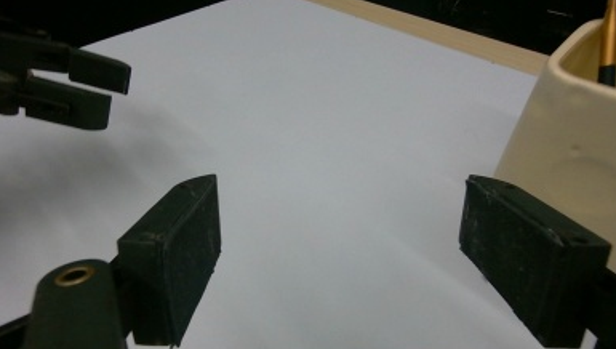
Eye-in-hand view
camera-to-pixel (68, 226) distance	9.7 inches
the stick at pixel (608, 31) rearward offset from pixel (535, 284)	4.2 inches
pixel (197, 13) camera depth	20.8 inches
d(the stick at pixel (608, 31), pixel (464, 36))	12.7 inches
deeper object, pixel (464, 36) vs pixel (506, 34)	pixel (506, 34)
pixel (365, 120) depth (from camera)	12.5 inches
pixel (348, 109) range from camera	13.0 inches
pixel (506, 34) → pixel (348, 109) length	69.9 inches
